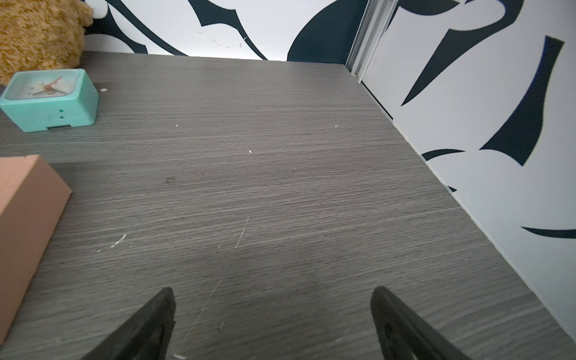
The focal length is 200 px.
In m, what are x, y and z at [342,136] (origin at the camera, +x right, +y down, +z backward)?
(0.090, -0.056, -0.270)

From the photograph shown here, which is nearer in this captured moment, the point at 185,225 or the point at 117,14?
the point at 185,225

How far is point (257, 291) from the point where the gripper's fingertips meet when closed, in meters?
0.057

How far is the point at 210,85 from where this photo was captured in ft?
0.993

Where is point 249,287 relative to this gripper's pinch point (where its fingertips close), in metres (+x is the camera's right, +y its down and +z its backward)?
(-0.018, 0.021, -0.052)

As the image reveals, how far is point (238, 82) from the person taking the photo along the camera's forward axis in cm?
31.8

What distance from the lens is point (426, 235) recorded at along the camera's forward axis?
19.4 centimetres

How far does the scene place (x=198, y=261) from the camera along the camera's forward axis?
0.152 meters

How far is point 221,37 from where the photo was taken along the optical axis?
14.83 inches

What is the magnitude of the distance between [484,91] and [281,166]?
0.877 ft

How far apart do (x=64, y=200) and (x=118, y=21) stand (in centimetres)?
32.5

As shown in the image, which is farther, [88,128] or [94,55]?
[94,55]

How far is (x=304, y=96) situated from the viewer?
0.320m

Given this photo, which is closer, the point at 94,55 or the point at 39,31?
the point at 39,31

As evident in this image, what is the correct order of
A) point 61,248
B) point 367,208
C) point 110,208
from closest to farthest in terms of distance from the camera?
point 61,248, point 110,208, point 367,208

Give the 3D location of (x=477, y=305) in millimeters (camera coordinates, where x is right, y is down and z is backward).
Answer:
(162, 92, -160)

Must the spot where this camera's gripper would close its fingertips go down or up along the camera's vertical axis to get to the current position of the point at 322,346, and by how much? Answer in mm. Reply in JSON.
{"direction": "down", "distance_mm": 50}

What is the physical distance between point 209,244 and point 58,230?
0.113 meters

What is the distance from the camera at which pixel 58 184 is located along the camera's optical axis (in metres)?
0.156

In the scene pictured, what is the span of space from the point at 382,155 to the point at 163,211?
0.832 feet

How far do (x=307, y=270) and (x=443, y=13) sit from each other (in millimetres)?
381

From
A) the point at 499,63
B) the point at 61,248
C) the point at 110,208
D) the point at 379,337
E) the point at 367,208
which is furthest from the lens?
the point at 499,63

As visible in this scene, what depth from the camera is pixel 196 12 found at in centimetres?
34.5

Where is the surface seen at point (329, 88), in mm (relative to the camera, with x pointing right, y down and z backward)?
(93, -151, -346)

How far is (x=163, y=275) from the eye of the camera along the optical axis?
0.144 meters

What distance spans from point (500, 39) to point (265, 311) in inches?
14.39

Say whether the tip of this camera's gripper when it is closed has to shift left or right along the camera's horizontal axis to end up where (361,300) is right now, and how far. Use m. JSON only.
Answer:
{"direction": "right", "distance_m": 0.065}
